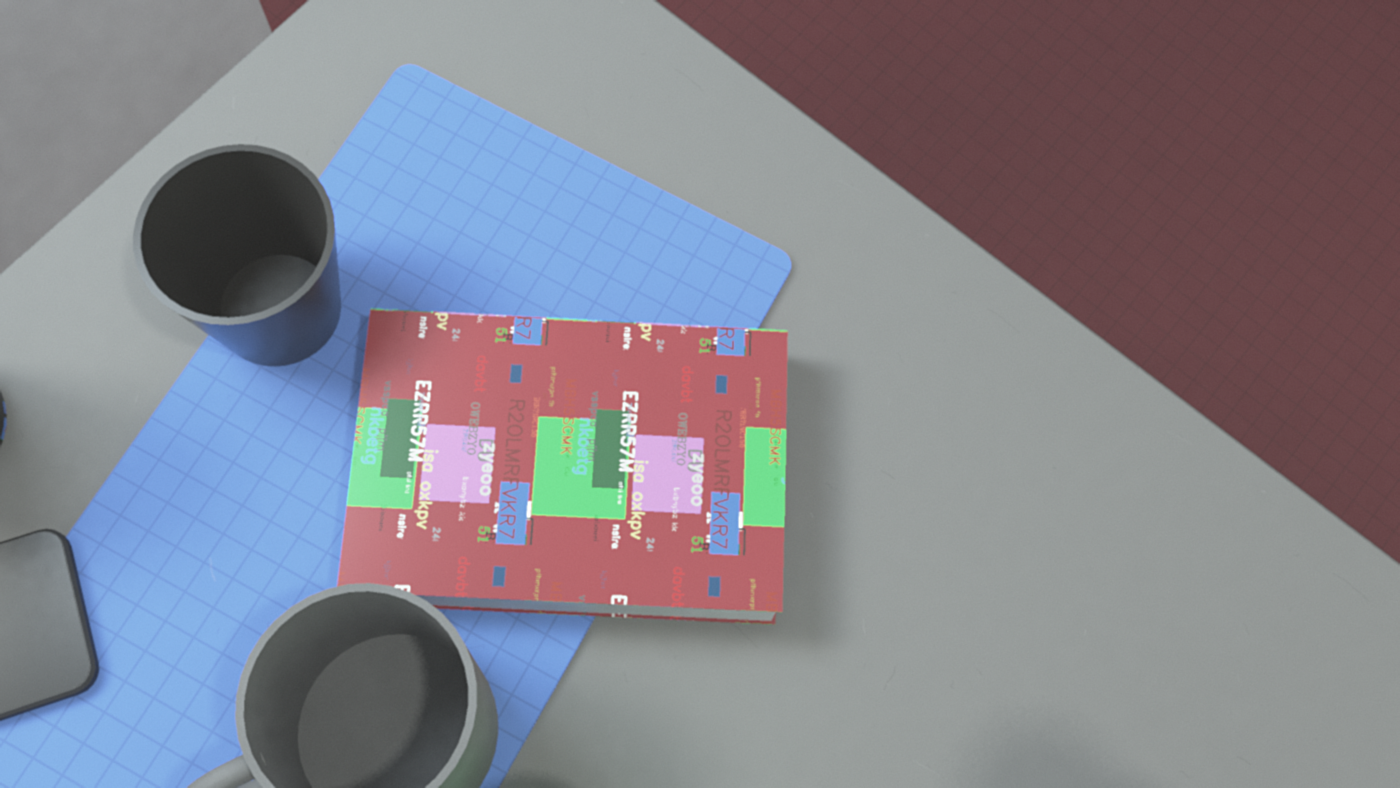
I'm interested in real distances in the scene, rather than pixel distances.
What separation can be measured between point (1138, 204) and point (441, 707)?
135.8 centimetres

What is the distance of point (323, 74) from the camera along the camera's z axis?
72.3 cm

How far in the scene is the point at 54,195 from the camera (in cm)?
120.3

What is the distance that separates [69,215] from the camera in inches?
27.23

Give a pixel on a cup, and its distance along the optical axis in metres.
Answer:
(244, 251), 0.672 metres

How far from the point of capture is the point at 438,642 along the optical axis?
0.63 meters

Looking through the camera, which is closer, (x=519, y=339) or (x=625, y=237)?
(x=519, y=339)

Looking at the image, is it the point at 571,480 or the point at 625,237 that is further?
the point at 625,237

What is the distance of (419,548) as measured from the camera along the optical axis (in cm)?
61.5

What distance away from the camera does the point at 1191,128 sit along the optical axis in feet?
5.91

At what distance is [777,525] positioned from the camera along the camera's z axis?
626 millimetres

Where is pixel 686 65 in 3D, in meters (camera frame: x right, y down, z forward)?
(-0.007, -0.164, 0.734)

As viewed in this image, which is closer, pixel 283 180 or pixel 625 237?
pixel 283 180

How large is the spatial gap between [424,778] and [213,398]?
0.20 metres

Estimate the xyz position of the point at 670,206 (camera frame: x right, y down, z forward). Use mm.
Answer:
(-14, -90, 705)

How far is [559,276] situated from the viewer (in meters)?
0.69

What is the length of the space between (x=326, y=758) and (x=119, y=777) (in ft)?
0.28

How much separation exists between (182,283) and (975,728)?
39.2 cm
